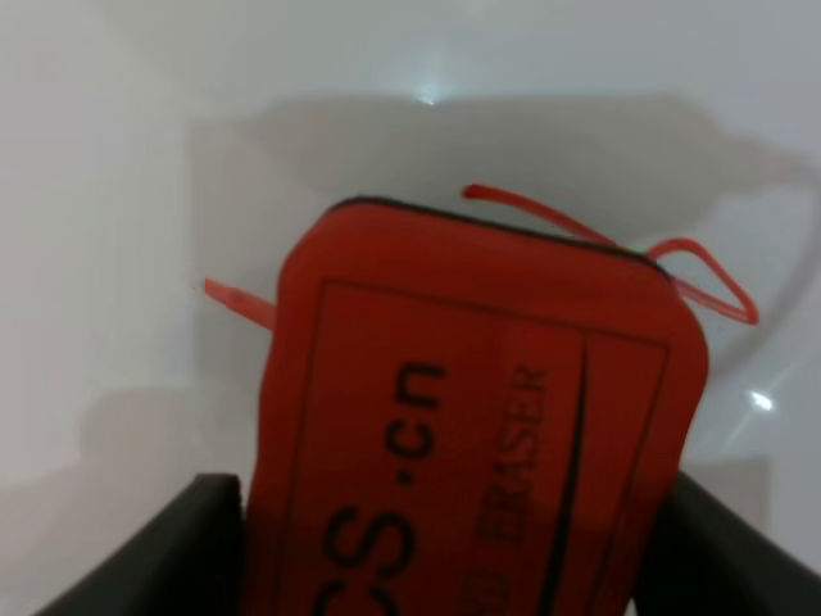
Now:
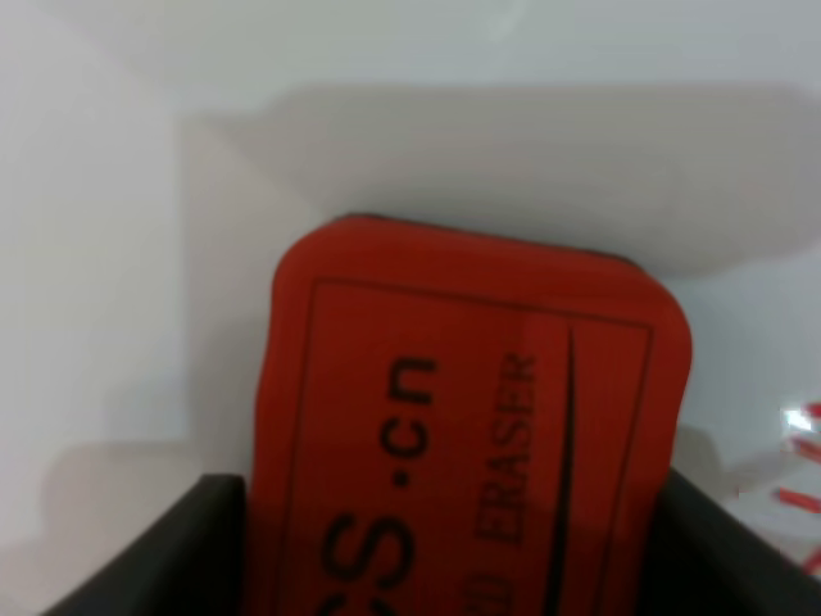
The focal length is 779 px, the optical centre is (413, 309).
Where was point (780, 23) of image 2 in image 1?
out of view
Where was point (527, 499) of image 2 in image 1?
moved
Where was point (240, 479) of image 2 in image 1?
on the gripper
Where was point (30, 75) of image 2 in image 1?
out of view
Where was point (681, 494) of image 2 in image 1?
on the gripper
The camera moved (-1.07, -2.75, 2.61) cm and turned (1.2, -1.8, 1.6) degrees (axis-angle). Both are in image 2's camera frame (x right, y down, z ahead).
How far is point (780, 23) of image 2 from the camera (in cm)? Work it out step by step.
Match in image 1: out of view, so can't triangulate
Depth by eye ≈ 12.1 cm
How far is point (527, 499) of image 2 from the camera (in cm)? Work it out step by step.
Match in image 1: it moved, so can't triangulate
Depth by eye ≈ 10.4 cm
